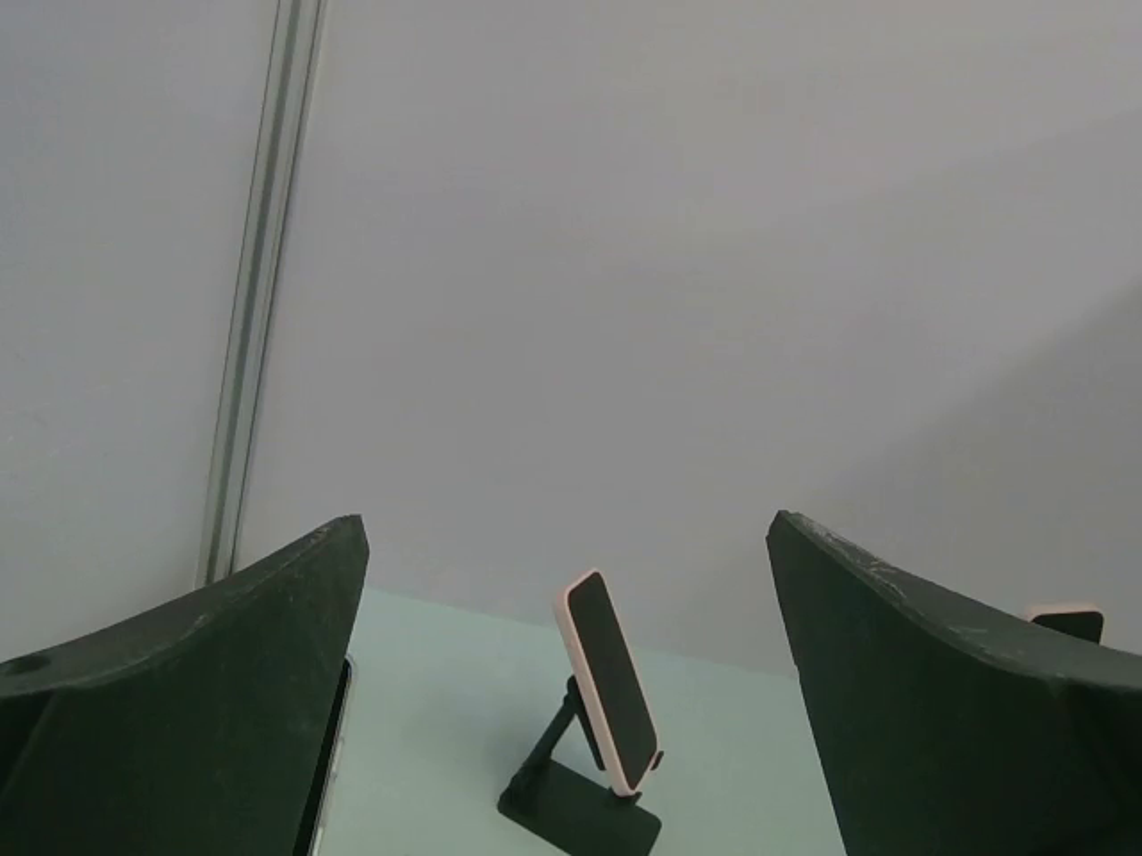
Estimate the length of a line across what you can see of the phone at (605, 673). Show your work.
True size ~ 15.2 cm
Opposite edges: (576, 581), (641, 785)
Apparent size = sqrt((641 - 576)**2 + (785 - 581)**2) = 214 px
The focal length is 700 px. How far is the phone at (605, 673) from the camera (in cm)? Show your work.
Distance = focal length * true size / apparent size = 700 * 15.2 / 214 = 49.7 cm
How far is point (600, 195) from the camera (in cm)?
68.5
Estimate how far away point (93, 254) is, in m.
0.45
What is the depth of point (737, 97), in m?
0.67
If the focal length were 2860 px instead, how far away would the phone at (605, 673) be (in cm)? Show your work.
Distance = focal length * true size / apparent size = 2860 * 15.2 / 214 = 203.1 cm
